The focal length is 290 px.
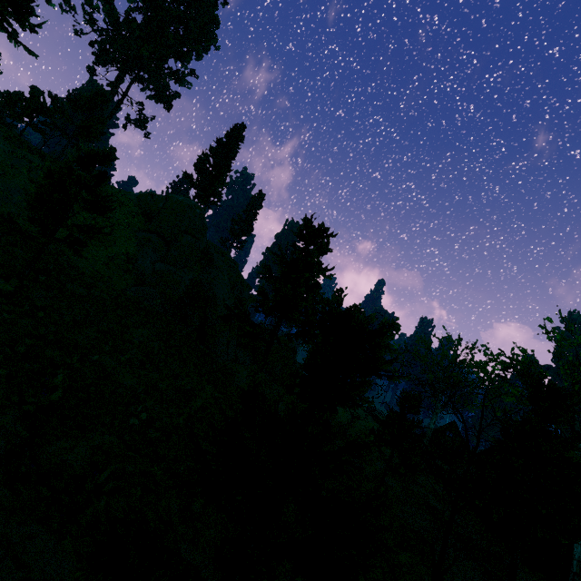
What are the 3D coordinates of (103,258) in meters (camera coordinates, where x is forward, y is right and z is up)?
(22.05, -14.16, 2.45)

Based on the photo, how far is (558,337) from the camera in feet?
53.5

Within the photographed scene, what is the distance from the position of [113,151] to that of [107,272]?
12.5 metres

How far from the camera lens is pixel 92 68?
39.3 metres

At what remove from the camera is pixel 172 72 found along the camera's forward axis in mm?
42906

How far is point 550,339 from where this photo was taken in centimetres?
1714

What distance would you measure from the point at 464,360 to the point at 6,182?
51.3 m

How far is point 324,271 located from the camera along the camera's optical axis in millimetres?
16578

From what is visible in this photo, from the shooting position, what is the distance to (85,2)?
107 ft

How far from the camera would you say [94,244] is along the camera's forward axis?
22.0 meters

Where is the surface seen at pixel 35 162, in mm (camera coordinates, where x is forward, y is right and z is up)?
(23641, -20722, 10454)

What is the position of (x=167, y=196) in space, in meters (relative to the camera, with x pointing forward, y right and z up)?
(28.28, -11.98, 9.15)

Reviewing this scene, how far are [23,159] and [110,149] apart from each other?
18027 mm

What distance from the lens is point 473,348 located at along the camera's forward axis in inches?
1495

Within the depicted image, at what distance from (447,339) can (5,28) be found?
1920 inches

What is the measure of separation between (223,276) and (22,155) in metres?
18.5

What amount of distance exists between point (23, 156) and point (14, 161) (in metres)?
1.50

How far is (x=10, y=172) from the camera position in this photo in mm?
20828
